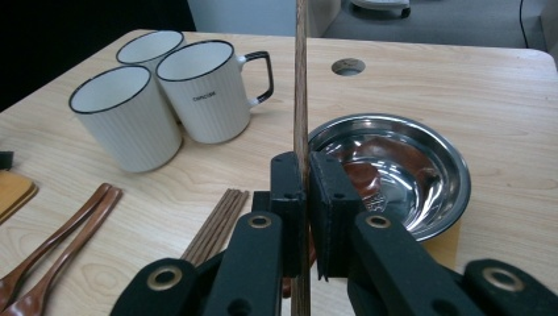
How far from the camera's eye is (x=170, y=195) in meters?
0.309

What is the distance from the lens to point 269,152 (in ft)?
1.082

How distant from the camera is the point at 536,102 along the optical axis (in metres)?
0.318

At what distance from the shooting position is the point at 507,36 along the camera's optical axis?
1.439 m

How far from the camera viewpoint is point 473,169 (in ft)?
0.891

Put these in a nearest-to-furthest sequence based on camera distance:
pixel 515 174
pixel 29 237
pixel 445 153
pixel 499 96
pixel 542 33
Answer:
1. pixel 445 153
2. pixel 515 174
3. pixel 29 237
4. pixel 499 96
5. pixel 542 33

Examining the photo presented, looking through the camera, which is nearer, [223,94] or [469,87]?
[223,94]

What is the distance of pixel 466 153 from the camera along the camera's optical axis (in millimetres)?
285

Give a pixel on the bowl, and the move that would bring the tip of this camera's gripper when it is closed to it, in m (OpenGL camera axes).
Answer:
(423, 158), offset (0.119, 0.006, -0.138)

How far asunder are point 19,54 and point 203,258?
1413mm

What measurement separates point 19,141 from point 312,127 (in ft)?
1.449

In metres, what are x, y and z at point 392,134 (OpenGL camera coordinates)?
(0.108, 0.022, -0.267)

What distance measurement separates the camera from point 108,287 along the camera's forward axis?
0.814 ft

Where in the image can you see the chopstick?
[300, 79]

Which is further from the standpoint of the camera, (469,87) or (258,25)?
(258,25)

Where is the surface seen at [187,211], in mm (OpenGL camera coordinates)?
(-92, -54, -291)

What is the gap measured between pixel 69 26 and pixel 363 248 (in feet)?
5.426

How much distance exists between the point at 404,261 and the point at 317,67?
1.362ft

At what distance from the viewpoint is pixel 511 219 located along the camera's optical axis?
9.20 inches
